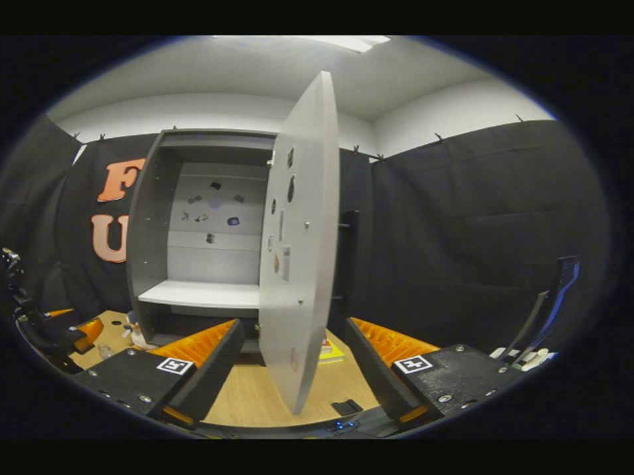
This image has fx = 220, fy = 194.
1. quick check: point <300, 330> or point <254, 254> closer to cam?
point <300, 330>
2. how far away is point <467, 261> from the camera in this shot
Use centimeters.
approx. 85.8 centimeters
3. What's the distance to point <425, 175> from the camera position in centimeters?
approx. 111.7 centimeters
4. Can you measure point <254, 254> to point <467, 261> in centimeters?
approx. 103.1 centimeters
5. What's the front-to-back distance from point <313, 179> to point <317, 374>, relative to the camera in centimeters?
approx. 38.9 centimeters
